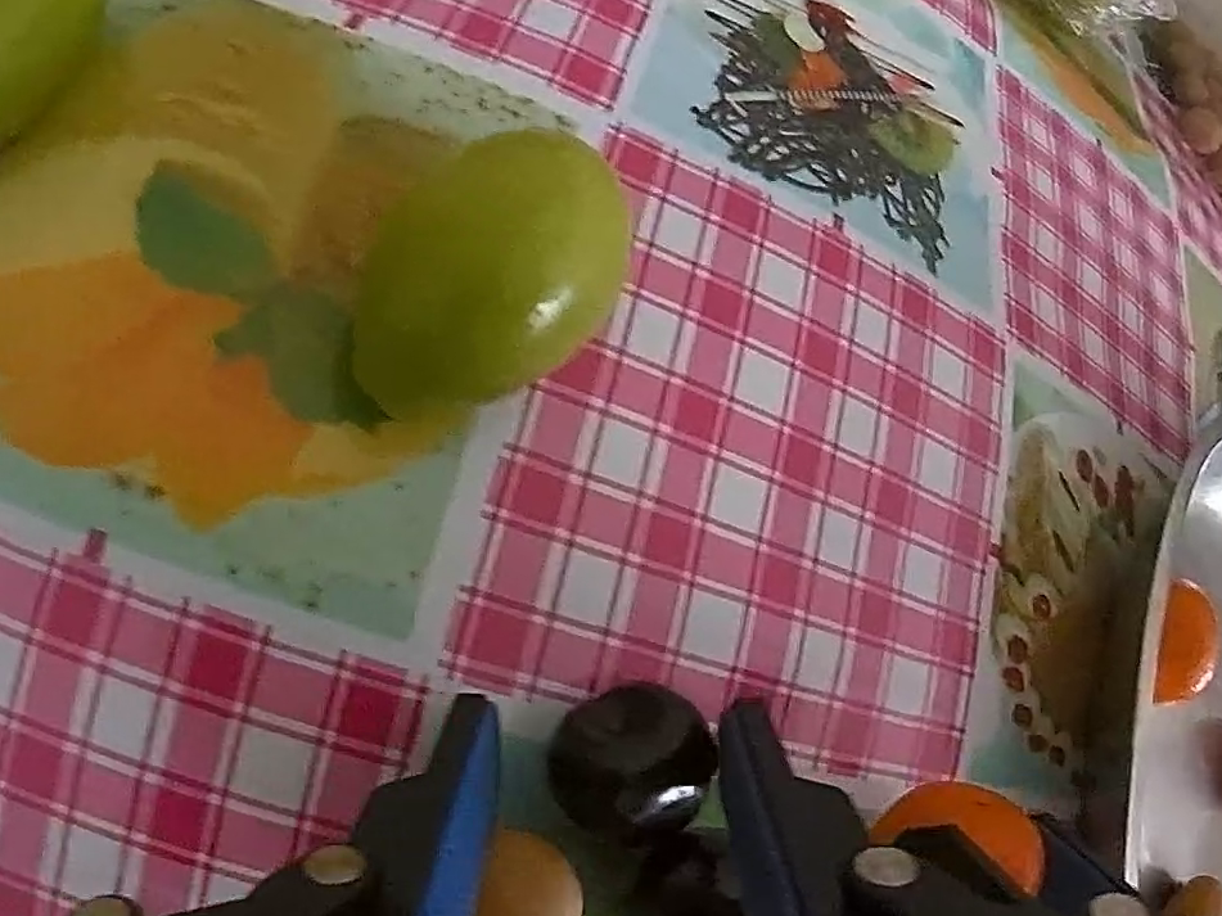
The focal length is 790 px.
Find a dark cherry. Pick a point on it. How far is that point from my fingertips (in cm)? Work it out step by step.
Where the fingertips would meet: at (598, 715), depth ≈ 13.1 cm
Dark cherry: at (632, 756), depth ≈ 12.1 cm
Forward = object depth - fingertip depth = 12.1 - 13.1 = -1.0 cm
Right of the fingertips ≈ 0.5 cm
Down from the fingertips ≈ 0.4 cm
Straight-line distance = sqrt(forward^2 + right^2 + down^2) = sqrt((-1.0)^2 + 0.5^2 + 0.4^2) = 1.2 cm
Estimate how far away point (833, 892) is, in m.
0.077
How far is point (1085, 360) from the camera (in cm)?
21.8
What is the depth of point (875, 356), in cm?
17.9
